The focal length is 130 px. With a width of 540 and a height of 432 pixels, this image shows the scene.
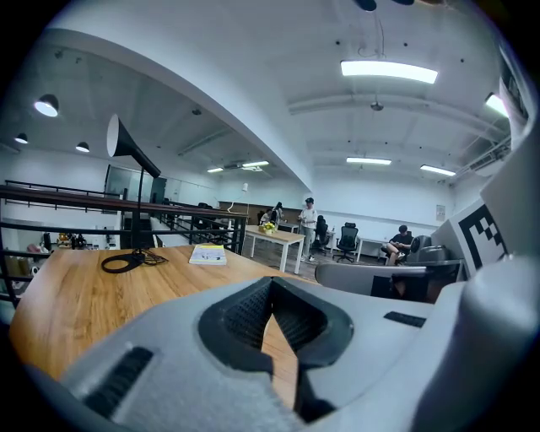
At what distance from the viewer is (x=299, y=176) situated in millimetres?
3231

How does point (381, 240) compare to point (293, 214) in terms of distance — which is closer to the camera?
point (381, 240)

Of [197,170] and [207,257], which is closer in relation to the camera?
[207,257]

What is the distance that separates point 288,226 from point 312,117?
3432 mm

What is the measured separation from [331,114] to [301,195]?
306.3 cm

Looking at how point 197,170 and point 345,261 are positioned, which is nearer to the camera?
point 345,261

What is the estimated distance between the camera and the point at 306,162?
3707 mm

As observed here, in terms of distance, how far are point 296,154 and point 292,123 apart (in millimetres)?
741

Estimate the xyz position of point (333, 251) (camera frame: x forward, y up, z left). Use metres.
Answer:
(4.113, -1.235, -2.246)

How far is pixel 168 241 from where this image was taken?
3.410m

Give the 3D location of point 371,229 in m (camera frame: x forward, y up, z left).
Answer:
(3.652, -0.452, -3.466)

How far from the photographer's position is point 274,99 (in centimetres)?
181.6

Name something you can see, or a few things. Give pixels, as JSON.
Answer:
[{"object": "black lamp", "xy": [129, 146]}]

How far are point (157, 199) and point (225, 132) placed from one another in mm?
4616

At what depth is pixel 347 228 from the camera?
3.423m

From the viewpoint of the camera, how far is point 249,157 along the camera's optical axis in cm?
500.5

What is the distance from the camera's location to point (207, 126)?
328.2 centimetres

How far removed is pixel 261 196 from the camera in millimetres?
5861
